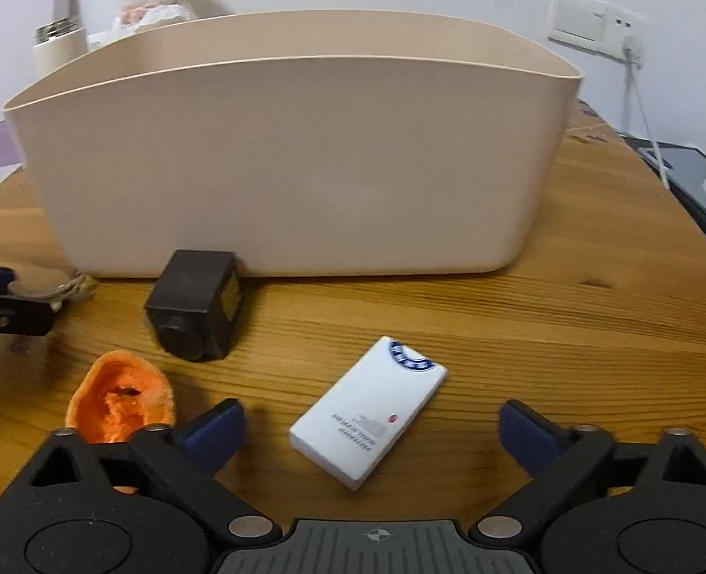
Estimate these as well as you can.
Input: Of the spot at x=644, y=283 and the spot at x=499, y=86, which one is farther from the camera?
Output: the spot at x=644, y=283
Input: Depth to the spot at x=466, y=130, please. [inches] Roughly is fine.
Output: Looks like 6 inches.
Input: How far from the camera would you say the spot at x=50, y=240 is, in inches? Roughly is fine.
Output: I'd estimate 10 inches.
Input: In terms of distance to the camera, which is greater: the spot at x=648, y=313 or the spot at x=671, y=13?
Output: The spot at x=671, y=13, by depth.
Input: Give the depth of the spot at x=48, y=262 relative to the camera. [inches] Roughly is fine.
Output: About 9 inches.
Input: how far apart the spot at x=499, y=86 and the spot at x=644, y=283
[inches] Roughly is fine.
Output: My estimate is 7 inches.
